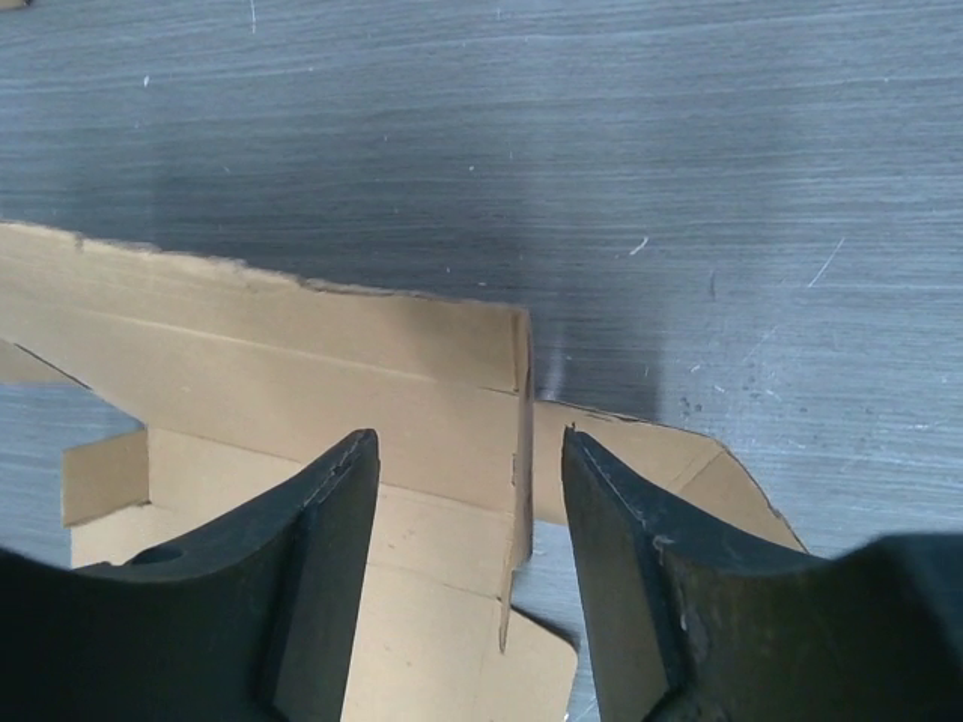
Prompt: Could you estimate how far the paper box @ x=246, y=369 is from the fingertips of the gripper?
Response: 4.7 inches.

